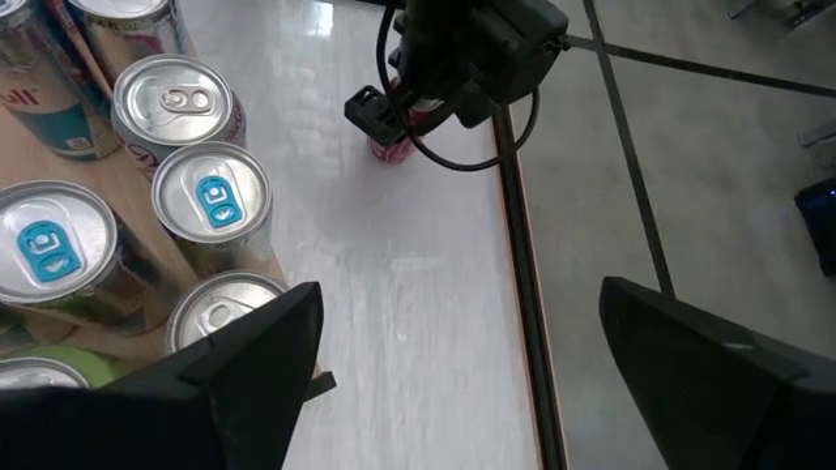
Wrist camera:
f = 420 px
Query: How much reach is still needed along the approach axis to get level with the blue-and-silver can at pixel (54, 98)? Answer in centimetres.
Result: 15.4 cm.
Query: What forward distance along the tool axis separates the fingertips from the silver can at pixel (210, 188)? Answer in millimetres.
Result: 96 mm.
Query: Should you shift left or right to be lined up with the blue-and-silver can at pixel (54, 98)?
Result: Left.
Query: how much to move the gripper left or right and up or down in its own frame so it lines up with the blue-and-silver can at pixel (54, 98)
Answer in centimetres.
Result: 21.8 cm to the left, then 4.4 cm up.
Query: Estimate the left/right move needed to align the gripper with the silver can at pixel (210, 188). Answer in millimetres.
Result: 107 mm to the left.
